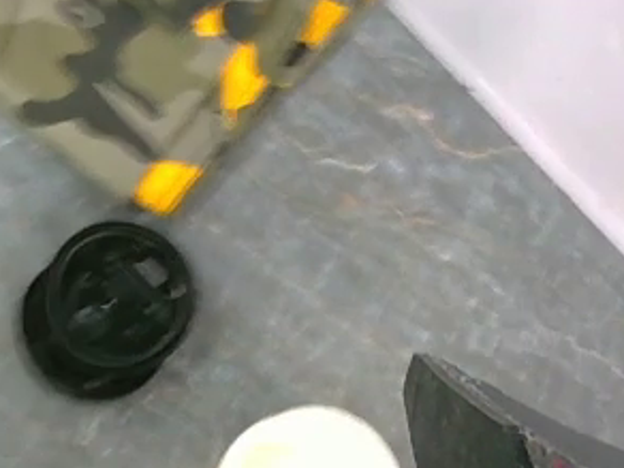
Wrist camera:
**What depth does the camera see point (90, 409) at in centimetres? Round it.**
about 49 centimetres

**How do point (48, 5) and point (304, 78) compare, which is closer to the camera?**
point (48, 5)

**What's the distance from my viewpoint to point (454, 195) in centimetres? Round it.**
about 62 centimetres

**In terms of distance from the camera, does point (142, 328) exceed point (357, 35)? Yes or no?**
no

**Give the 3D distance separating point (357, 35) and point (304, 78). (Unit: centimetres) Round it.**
about 6 centimetres

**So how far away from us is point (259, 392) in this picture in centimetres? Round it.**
about 53 centimetres

